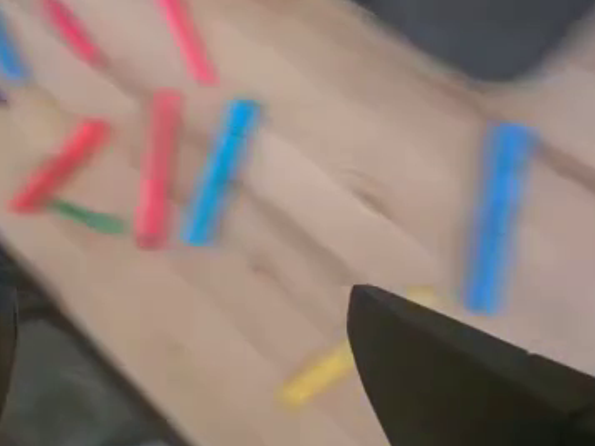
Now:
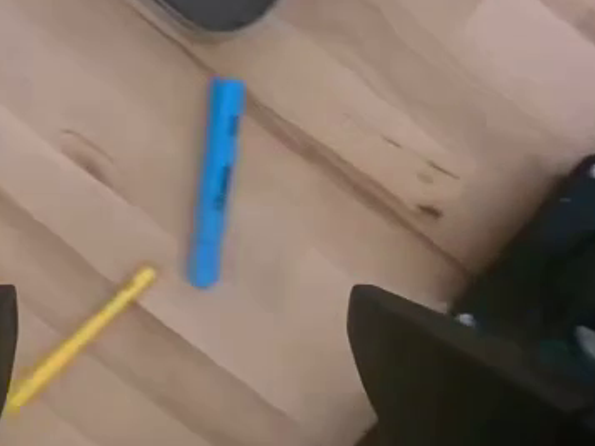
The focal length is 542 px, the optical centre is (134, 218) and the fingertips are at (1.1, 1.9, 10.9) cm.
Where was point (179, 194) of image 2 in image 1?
[456, 227]
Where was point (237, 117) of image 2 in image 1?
[521, 159]
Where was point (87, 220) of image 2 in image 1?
[367, 246]
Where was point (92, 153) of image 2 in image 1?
[374, 189]
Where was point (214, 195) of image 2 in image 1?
[491, 229]
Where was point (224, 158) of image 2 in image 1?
[503, 196]
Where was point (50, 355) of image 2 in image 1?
[321, 358]
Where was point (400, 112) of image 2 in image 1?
out of view
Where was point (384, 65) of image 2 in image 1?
out of view
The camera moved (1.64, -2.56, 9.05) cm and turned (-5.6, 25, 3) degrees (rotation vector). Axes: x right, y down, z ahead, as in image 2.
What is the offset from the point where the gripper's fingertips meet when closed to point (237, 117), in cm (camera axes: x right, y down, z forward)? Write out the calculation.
Same point in image 1: (521, 159)
Lens distortion: small, but the point shifts too little to triangulate reliably
Depth ≈ 30.9 cm
Right of the camera = (x - centre x) * depth / focal length = (237 - 134) * 30.9 / 542 = 5.9 cm
Down from the camera = (y - centre y) * depth / focal length = (117 - 218) * 30.9 / 542 = -5.8 cm
From the fingertips = (right, down, depth) - fingertips = (5.9, -5.8, 30.9) - (1.1, 1.9, 10.9) = (4.8, -7.7, 20.0) cm
Between the fingers? no
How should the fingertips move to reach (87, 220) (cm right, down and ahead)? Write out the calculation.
Same point in image 1: (367, 246)
Lens distortion: small
Corrected for the turn = (367, 246) rotated by (5.6, -25, -3) degrees = (117, 187)
Disparity in y = 187 - 220 = -33 px
Pixels from centre = 187 - 218 = -31 px
Depth = (focal length * move down - pixels from centre * move ahead) / disparity = (542 * (-2.56) - (-31) * 9.05) / (-33) = (-1387.52 - (-280.55)) / (-33) = -1106.97 / (-33) = 33.5 cm
Right of the camera = (x - centre x) * depth / focal length = (87 - 134) * 33.5 / 542 = -2.9 cm
Down from the camera = (y - centre y) * depth / focal length = (220 - 218) * 33.5 / 542 = 0.1 cm
From the fingertips = (right, down, depth) - fingertips = (-2.9, 0.1, 33.5) - (1.1, 1.9, 10.9) = (-4.0, -1.8, 22.6) cm
Between the fingers? no
